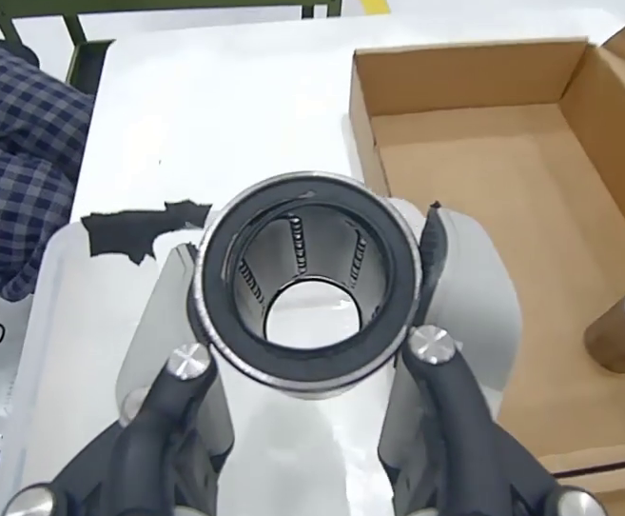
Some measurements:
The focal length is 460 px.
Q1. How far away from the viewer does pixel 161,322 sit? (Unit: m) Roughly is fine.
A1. Approx. 0.10 m

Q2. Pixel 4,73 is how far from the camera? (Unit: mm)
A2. Approx. 515 mm

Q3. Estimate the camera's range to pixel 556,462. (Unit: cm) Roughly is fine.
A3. Approx. 20 cm

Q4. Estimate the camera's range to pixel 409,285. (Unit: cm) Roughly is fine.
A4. Approx. 10 cm

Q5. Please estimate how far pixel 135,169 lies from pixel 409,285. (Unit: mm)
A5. Approx. 352 mm

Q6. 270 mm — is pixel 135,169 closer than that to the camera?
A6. No

